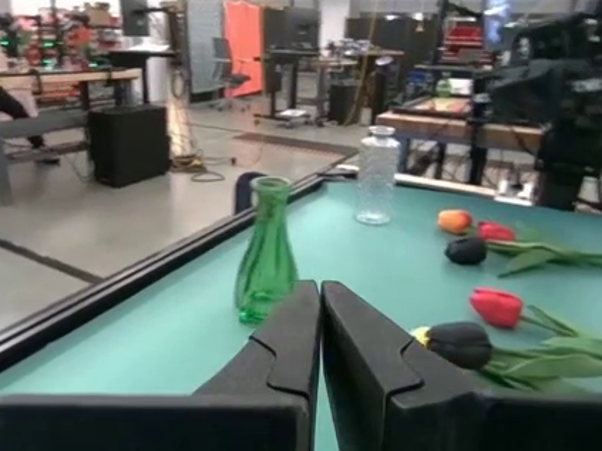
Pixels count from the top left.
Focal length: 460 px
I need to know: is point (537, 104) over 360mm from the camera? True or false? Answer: true
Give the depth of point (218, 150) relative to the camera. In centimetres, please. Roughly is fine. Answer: Its depth is about 470cm.
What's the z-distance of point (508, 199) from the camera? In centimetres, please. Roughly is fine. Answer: It's about 73cm away.
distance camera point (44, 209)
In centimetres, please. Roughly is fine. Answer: I'd say 300cm.
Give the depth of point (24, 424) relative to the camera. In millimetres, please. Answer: Maybe 34mm.
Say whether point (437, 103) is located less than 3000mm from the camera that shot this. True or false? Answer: true
